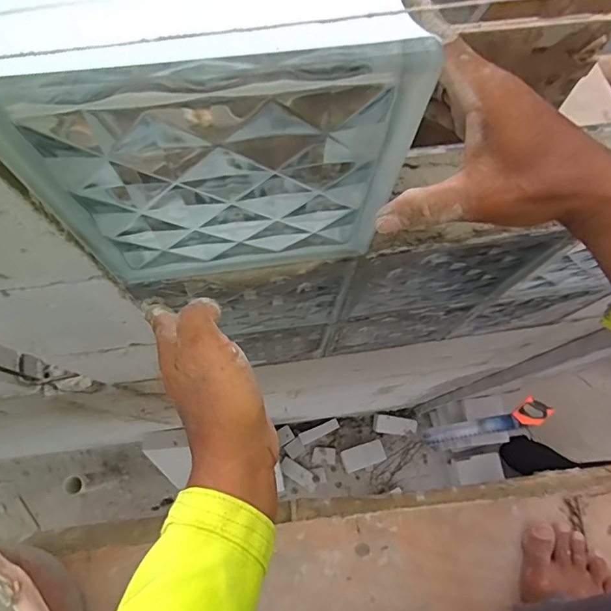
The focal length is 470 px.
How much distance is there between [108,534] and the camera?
52.4 centimetres

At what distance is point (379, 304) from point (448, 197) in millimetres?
267

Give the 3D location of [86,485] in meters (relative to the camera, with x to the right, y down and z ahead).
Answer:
(-0.938, 0.789, 1.943)

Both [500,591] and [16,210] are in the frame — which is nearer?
[16,210]

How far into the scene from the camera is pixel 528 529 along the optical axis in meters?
0.476

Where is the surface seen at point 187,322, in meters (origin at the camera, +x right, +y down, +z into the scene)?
(-0.067, 0.012, 0.265)

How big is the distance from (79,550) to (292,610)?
0.245 m

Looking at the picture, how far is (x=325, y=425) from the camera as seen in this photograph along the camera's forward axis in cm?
239.8

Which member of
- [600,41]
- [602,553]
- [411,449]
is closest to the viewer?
[600,41]

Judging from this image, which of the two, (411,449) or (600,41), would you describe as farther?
(411,449)

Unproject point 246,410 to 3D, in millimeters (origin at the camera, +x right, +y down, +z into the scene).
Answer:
(-31, 58, 243)

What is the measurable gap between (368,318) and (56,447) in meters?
2.415

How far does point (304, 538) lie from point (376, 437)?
201.1cm

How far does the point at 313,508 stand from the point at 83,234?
39.7 cm

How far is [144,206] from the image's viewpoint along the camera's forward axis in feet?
0.848

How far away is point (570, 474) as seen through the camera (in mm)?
551

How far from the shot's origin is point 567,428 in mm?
2141

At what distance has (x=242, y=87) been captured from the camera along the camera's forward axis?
20.2 centimetres

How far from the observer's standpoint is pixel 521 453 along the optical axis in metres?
2.149

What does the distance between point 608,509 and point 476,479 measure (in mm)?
1824

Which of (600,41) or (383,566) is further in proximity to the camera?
(383,566)

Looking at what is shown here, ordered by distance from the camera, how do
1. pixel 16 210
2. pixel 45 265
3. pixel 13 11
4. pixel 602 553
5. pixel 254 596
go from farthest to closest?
pixel 602 553, pixel 45 265, pixel 16 210, pixel 254 596, pixel 13 11

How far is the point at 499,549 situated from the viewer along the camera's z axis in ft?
1.587
